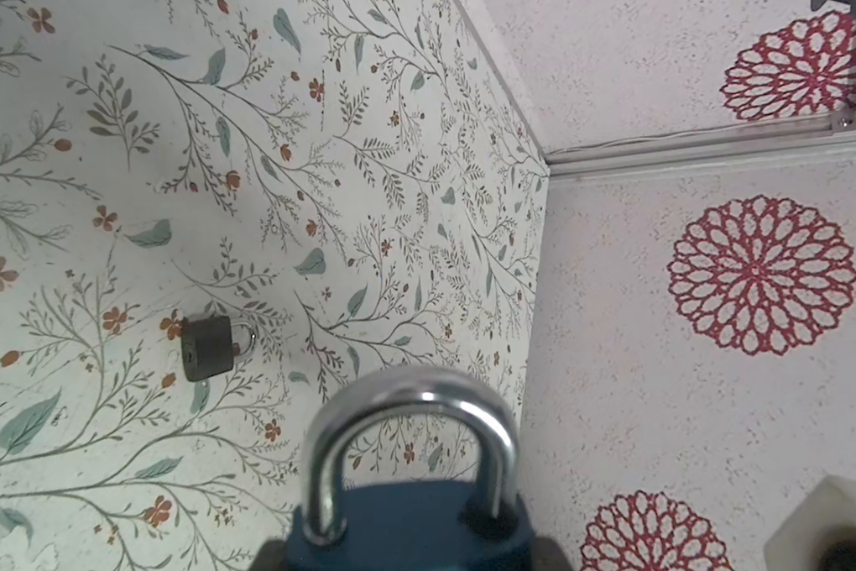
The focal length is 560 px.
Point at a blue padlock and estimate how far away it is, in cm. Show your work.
Location: (408, 558)
Endpoints: (287, 552), (525, 514)
Size in pixels = √((525 − 287)² + (552 − 514)²) = 241 px
Actual size ≈ 3.7 cm
Distance = focal length × actual size ÷ size in pixels = 560 × 3.7 ÷ 241 = 8.6 cm
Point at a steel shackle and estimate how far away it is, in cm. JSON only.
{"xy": [397, 390], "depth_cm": 7.9}
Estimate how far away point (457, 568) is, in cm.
8.1
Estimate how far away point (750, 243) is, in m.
0.74
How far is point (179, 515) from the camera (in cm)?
32.6
